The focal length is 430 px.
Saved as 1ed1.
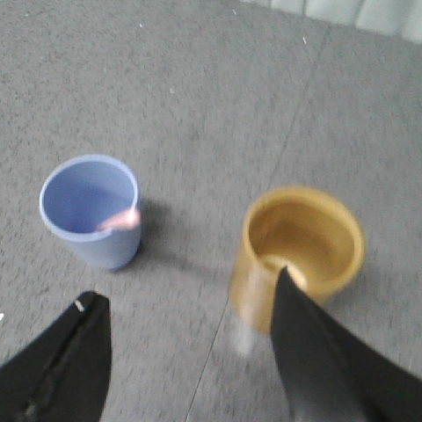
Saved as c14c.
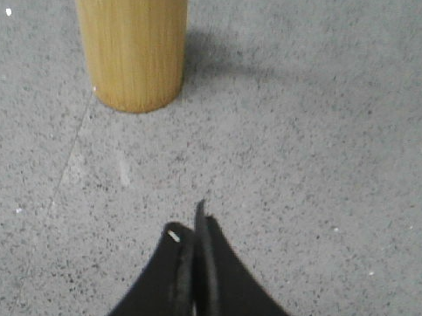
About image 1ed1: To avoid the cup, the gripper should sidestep left.
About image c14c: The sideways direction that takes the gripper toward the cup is left.
